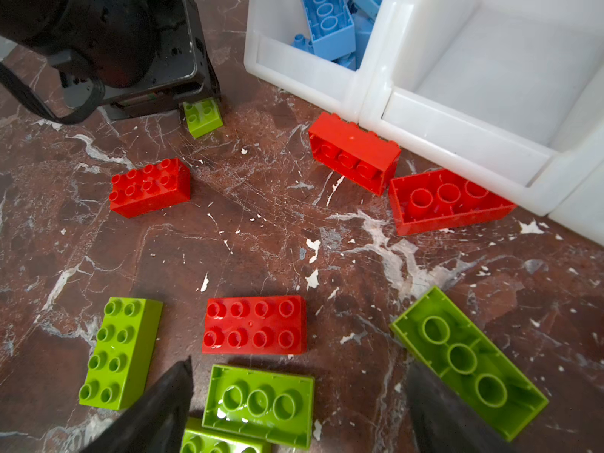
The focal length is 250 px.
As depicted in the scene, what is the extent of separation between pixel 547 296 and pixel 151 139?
1.117 feet

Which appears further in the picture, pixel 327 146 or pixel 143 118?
pixel 143 118

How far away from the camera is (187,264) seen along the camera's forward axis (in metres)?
0.202

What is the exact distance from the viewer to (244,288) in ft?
0.611

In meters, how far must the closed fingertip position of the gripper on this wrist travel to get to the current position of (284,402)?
0.070

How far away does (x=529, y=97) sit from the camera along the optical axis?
0.194 m

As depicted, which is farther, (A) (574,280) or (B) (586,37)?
(B) (586,37)

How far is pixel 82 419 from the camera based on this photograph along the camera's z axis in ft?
0.572

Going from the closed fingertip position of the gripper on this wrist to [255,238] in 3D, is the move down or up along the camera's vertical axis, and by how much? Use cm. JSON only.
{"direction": "up", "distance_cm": 4.2}

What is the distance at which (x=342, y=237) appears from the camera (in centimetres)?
18.6

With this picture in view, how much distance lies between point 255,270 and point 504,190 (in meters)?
0.163

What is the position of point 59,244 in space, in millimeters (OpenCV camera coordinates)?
(-230, 15, 235)

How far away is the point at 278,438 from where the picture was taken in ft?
0.454

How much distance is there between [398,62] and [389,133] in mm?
39

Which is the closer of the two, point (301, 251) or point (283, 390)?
point (283, 390)

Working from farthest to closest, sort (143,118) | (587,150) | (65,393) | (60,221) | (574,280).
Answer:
(143,118) → (60,221) → (65,393) → (574,280) → (587,150)

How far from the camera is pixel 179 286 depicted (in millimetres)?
196

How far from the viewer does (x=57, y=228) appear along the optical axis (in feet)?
0.795

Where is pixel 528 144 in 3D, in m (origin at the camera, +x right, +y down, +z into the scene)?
(0.119, -0.040, 0.138)

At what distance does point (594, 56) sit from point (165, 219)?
354 millimetres

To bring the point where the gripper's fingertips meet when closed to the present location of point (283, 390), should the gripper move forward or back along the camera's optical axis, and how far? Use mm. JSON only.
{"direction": "forward", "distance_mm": 55}

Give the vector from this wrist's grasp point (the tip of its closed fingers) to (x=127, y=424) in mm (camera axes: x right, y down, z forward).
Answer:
(-40, -4, -31)

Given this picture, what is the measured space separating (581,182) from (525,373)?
0.096 metres

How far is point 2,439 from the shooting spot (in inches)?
7.08

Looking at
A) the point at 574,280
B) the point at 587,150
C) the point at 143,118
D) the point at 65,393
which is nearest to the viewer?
the point at 587,150

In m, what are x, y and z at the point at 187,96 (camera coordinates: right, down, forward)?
(-0.086, -0.090, 0.188)

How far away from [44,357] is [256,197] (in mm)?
206
